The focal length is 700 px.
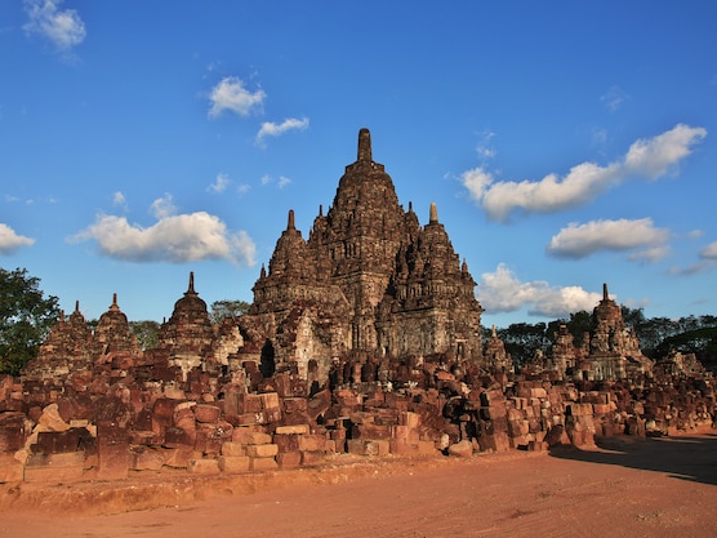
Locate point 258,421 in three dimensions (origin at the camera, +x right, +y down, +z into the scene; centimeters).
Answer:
(-163, 248, 1150)

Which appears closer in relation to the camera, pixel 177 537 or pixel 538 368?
pixel 177 537

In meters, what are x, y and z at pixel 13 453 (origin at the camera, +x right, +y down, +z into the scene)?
(-4.74, 2.54, 9.73)

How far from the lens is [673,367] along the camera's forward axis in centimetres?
3200

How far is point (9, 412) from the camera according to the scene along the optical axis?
38.9 ft

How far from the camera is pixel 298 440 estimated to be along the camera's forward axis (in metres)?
11.4

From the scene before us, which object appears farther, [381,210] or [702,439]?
[381,210]

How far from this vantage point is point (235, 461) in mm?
10618

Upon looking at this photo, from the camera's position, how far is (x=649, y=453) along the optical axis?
47.7 ft

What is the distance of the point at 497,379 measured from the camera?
777 inches

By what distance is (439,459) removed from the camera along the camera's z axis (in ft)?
41.5

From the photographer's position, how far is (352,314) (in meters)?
43.9

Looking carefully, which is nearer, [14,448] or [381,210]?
[14,448]

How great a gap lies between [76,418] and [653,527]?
835cm

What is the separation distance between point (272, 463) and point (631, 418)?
467 inches

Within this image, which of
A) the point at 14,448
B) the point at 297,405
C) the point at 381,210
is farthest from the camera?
the point at 381,210

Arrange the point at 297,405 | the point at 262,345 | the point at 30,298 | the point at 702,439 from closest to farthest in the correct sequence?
the point at 297,405 → the point at 702,439 → the point at 262,345 → the point at 30,298

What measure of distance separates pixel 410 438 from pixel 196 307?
1080cm

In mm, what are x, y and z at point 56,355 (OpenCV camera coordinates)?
(-12191, 3486, 28519)

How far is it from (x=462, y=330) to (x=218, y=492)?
1273 inches

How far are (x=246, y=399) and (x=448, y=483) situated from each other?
3.58 meters

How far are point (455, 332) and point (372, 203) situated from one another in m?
11.7

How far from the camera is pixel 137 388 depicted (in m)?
13.9
